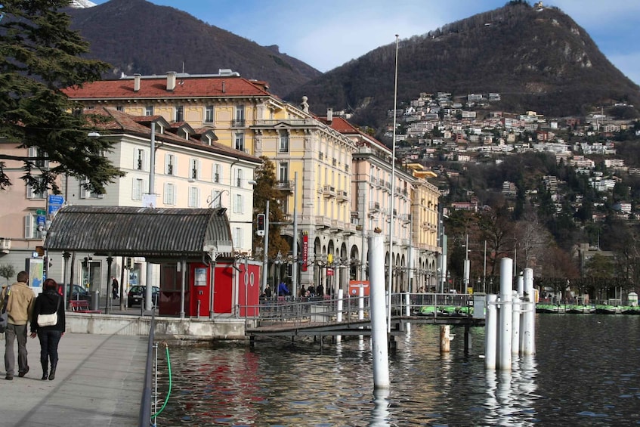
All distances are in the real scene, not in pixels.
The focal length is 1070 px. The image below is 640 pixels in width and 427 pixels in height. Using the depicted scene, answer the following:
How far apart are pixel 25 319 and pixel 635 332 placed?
2412 inches

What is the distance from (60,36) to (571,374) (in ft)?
73.4

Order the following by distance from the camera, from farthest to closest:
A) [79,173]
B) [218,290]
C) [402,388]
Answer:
[218,290] > [79,173] > [402,388]

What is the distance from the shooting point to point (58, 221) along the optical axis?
150ft

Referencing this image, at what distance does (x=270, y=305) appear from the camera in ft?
151

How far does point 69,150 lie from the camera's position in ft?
126

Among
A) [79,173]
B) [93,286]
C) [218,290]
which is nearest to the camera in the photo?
[79,173]

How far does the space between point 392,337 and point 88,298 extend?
18203 millimetres

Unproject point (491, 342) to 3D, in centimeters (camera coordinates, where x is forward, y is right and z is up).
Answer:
(3909, 624, -470)

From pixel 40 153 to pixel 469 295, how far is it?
23996 millimetres

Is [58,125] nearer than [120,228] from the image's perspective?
Yes

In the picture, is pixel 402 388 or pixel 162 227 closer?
pixel 402 388

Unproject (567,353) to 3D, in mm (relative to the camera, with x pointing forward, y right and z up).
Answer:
(50719, 11694, -6596)

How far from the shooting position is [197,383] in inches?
1243

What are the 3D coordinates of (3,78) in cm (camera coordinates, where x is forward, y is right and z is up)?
(3534, -1041, 442)

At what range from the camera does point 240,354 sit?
42.4 metres

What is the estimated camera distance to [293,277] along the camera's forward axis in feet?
238

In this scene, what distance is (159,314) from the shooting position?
47875 millimetres

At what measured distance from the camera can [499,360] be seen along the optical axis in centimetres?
3981

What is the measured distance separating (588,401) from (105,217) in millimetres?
23085

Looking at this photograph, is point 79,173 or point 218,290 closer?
point 79,173

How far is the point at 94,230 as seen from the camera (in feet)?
149

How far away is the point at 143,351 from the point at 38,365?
8.04m
